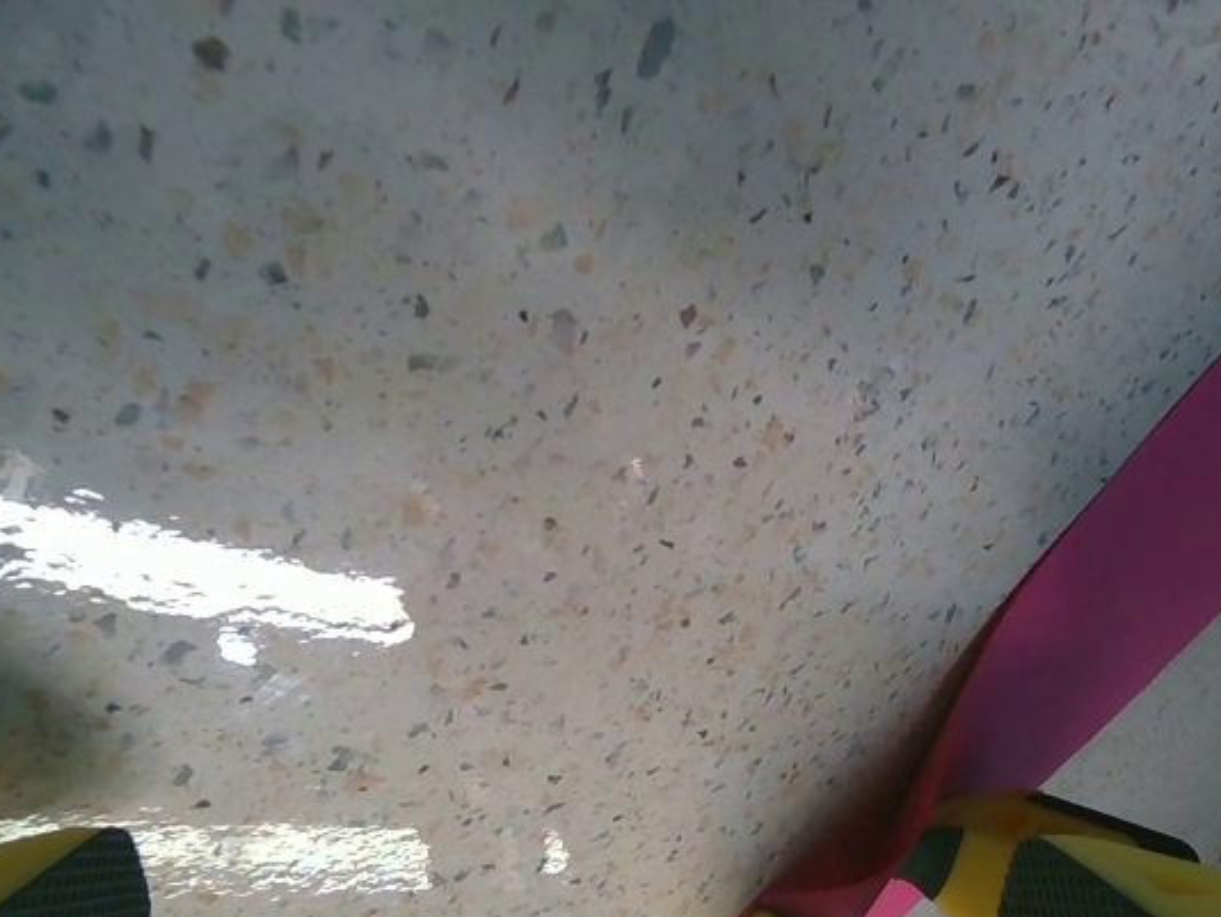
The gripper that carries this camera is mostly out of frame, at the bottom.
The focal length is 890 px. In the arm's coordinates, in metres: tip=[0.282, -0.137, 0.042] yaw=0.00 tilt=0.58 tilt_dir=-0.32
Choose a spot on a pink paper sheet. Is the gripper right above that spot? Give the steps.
Pink paper sheet: at (1185, 527)
Where the gripper would land: (434, 678)
Gap right in the image: about 0.203 m
Gap up in the image: about -0.049 m (measured in the arm's xy plane; from this camera angle, the point appears above the landing spot)
Image right, in the arm's axes = (cos(yaw), sin(yaw)) = (cos(0.00), sin(0.00)) = (1.000, 0.000)
Image up, in the arm's axes = (-sin(yaw), cos(yaw)) = (0.000, 1.000)
Move = gap right * image right + gap up * image up = 0.203 * (1.000, 0.000) + (-0.049) * (0.000, 1.000) = (0.203, -0.049) m
Target = tip + move = (0.282, -0.137) + (0.203, -0.049) = (0.485, -0.186) m
Length of the move = sqrt(0.203^2 + (-0.049)^2) = 0.209 m
Lined up (within 0.02 m)? 0.209 >= 0.02, so no
